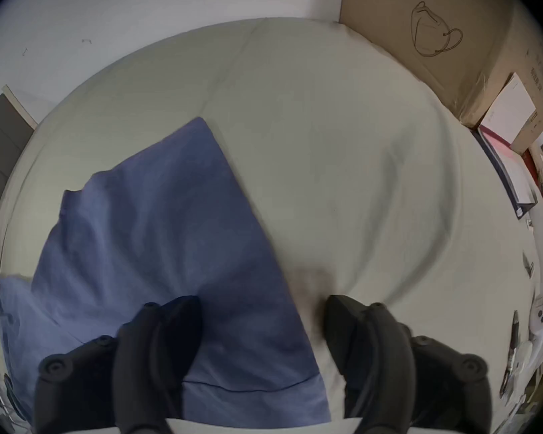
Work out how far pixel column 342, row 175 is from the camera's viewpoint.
13 cm
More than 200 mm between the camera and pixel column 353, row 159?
No
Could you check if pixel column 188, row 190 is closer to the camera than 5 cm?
No
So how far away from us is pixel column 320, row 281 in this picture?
10 cm
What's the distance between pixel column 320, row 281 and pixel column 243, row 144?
11 cm
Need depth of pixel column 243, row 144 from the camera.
14 cm
